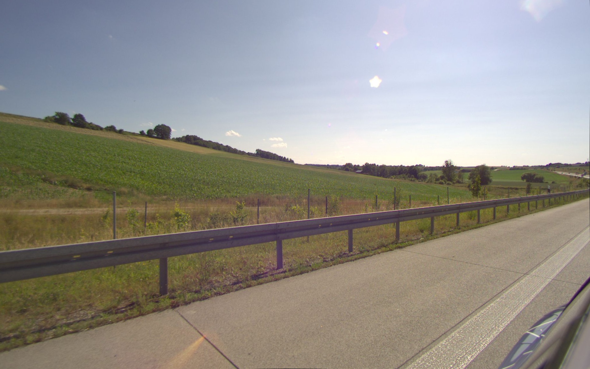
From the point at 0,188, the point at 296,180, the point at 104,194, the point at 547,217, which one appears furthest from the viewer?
the point at 296,180

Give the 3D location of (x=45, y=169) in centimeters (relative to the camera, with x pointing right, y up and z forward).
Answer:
(-2516, 111, 3123)

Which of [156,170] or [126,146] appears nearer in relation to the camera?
[156,170]

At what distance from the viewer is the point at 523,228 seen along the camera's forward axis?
32.4ft

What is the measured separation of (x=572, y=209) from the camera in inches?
652

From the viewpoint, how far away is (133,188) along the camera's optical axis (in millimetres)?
30289

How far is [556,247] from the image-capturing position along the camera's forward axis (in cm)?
703

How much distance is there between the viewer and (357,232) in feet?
33.2

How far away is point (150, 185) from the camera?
33.1m

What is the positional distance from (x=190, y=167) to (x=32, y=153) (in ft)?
76.2

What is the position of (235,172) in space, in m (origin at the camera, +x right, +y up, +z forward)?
(-11.46, 1.62, 63.21)

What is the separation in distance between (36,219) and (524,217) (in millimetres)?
24113

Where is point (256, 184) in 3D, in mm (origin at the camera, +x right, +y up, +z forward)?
(-5807, -544, 50622)

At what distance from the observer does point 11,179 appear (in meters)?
27.1

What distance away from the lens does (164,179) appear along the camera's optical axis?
40623mm

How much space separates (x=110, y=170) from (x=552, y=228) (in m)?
45.3

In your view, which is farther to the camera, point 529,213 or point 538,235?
point 529,213

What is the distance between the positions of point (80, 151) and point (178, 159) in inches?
769

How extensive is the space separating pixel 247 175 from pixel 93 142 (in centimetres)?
4400

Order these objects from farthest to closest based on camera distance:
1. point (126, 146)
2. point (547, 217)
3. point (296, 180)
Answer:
point (126, 146) > point (296, 180) > point (547, 217)

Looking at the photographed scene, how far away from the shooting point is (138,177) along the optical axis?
126 feet

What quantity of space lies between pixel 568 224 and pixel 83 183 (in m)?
37.2

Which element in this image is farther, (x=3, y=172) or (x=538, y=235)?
(x=3, y=172)
